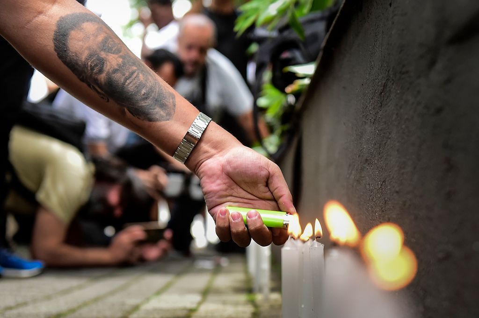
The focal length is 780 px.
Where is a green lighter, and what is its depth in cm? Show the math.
Pixel: (265, 216)
Edge pixels: (226, 207), (289, 221)
Apparent span = sqrt((289 - 226)^2 + (221 - 207)^2) = 65 px
Real span ≈ 7.2 cm
Depth = focal length * real span / apparent span = 780 * 7.2 / 65 = 86.4 cm
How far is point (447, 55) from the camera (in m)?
0.628
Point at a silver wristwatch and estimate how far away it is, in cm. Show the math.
Pixel: (192, 137)
Edge pixels: (177, 160), (205, 115)
Apparent span = sqrt((205 - 177)^2 + (160 - 115)^2) = 53 px
Real span ≈ 6.4 cm
Depth = focal length * real span / apparent span = 780 * 6.4 / 53 = 94.2 cm
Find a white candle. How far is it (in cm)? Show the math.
Pixel: (317, 278)
Edge pixels: (317, 239), (318, 317)
Apparent span = sqrt((318 - 317)^2 + (317 - 239)^2) = 78 px
Real span ≈ 7.7 cm
Depth = focal length * real span / apparent span = 780 * 7.7 / 78 = 77.0 cm
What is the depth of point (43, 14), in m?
0.892
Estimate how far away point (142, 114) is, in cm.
92.6
